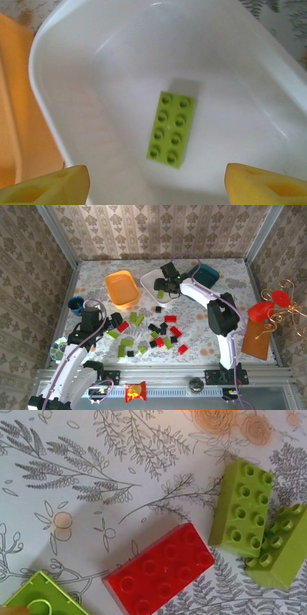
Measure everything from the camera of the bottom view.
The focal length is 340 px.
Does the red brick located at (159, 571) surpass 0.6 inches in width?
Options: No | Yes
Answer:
Yes
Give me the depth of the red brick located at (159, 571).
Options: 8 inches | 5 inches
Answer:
8 inches
